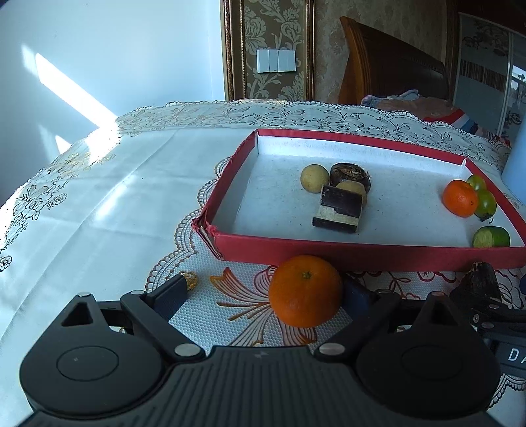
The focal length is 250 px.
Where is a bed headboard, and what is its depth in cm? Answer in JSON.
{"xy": [388, 66], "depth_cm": 104.7}
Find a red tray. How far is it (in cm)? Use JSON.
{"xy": [368, 255], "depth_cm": 14.8}
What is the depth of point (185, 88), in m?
0.72
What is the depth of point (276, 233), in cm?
19.8
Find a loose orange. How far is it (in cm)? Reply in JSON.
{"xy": [306, 291], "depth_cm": 12.2}
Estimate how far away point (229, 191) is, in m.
0.22
